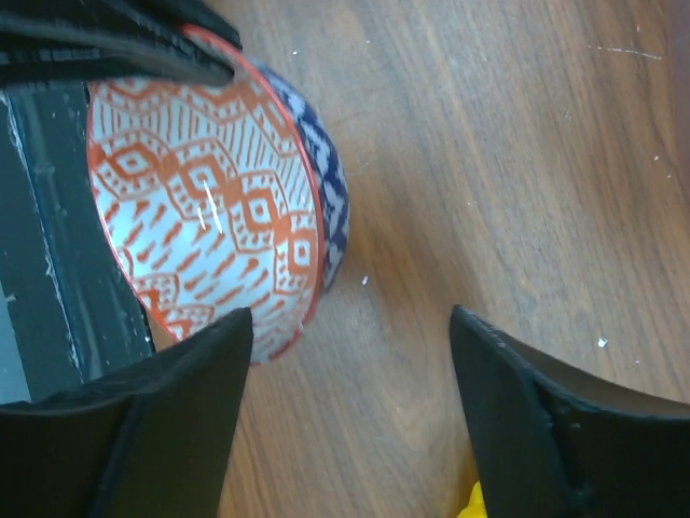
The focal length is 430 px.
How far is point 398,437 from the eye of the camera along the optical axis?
267 mm

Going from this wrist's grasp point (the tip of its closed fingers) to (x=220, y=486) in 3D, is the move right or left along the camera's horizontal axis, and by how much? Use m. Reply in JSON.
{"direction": "left", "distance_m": 0.035}

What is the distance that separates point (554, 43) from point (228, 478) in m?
0.345

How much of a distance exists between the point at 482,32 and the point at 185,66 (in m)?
0.186

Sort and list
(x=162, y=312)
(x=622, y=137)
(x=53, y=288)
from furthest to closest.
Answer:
(x=53, y=288), (x=622, y=137), (x=162, y=312)

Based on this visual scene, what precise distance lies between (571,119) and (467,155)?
6.0 cm

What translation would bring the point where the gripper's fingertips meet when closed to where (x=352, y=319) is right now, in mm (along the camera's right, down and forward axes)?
(0, 16, 120)

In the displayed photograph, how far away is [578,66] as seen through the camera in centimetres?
23.3

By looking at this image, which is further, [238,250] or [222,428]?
[238,250]

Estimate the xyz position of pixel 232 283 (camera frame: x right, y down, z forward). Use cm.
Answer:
(-5.6, 0.8, 19.5)

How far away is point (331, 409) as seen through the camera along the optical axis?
0.904ft

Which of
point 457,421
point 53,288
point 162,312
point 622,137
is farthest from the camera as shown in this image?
point 53,288

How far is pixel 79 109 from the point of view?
30.2 cm

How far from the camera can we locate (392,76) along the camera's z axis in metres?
0.255

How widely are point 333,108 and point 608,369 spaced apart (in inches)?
8.80

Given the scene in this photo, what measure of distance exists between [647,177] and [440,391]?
0.167 m

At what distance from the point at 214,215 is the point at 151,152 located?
0.038 meters

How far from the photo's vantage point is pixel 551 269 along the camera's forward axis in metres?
0.242

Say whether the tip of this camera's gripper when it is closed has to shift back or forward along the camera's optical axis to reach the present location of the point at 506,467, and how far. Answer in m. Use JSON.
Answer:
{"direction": "back", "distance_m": 0.054}

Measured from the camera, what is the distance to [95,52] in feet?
0.388

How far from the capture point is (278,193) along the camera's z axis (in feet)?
0.609

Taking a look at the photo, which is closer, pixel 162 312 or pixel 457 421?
pixel 162 312

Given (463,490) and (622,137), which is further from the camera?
(463,490)

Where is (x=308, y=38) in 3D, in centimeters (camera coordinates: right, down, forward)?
(-2.8, -14.3, 26.5)

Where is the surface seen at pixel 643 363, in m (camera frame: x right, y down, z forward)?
(0.162, 0.054, 0.234)

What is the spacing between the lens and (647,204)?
22.9 cm

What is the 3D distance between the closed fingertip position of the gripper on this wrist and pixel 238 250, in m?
0.076
